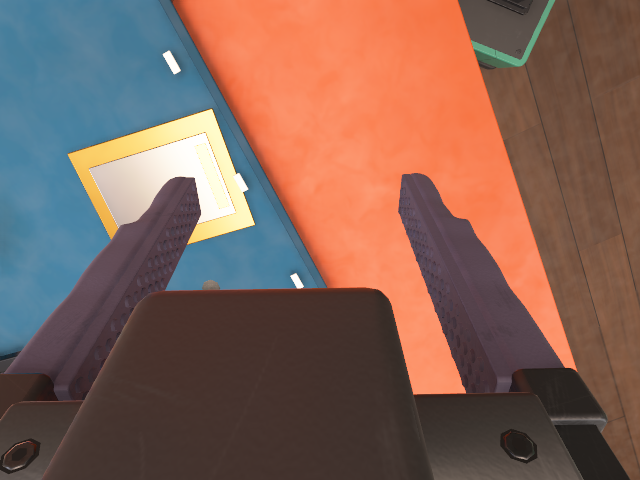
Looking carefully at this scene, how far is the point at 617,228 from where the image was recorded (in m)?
1.294

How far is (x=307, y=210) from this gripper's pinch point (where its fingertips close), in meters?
0.309

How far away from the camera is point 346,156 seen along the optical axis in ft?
1.494

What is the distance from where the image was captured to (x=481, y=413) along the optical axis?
0.198ft

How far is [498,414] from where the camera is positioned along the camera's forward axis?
60 millimetres

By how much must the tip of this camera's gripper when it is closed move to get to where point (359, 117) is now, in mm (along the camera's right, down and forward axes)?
(50, -112, 273)

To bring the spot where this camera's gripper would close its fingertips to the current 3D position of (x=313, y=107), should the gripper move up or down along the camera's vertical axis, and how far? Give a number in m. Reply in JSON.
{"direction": "up", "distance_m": 0.121}

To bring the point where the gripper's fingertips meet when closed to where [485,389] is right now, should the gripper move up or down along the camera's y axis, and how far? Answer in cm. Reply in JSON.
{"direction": "down", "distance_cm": 4.8}

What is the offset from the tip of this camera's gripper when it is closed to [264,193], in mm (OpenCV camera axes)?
(-52, -32, 282)

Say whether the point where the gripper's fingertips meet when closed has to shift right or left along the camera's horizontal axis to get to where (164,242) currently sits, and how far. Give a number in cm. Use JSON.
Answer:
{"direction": "left", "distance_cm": 4.0}

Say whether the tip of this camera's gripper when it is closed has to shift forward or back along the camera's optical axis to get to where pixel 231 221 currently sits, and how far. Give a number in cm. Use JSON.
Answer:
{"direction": "forward", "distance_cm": 28.9}

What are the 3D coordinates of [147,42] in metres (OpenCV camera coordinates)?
(-0.164, -0.188, 0.394)

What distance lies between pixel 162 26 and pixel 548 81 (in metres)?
1.099

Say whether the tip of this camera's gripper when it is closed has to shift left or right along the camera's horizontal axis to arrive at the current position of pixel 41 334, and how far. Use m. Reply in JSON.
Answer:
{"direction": "left", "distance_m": 0.051}

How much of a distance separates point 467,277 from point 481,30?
0.932 metres

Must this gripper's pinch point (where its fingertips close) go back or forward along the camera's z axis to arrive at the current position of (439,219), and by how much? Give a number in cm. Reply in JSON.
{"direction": "back", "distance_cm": 3.8}

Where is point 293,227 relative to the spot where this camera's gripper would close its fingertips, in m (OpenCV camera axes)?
(-0.021, 0.005, 0.293)

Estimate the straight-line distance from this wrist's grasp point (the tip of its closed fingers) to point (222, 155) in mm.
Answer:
288

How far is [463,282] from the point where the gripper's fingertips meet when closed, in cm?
8.3

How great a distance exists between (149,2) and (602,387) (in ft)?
5.950
